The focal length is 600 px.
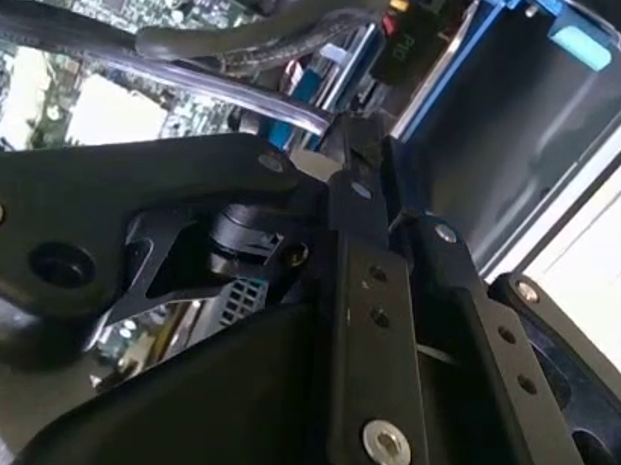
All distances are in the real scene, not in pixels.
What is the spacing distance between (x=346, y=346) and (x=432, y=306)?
3.3cm

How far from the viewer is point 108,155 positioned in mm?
92

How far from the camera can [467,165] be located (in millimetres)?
236

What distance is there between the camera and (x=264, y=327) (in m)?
0.083

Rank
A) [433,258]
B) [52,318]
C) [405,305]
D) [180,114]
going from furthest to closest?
[180,114]
[433,258]
[405,305]
[52,318]

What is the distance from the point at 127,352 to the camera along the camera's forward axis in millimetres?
416

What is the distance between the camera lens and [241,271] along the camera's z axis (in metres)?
0.107

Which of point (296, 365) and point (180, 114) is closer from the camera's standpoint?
point (296, 365)

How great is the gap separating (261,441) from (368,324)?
21 mm

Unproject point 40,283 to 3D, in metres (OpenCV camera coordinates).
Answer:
(-0.030, 0.006, 0.069)

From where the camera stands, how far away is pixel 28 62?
12.63 inches

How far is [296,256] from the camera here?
0.365 ft

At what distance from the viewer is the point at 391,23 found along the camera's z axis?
0.496ft

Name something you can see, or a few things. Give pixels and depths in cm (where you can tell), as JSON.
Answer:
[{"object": "thin black wire", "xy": [153, 44]}, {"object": "small connector", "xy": [406, 38], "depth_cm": 14.9}]

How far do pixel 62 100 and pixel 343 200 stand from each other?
0.271m

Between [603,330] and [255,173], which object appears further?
[603,330]

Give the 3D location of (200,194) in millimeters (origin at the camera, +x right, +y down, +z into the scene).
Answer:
(-17, -6, 95)

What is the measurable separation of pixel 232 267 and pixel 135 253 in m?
0.018
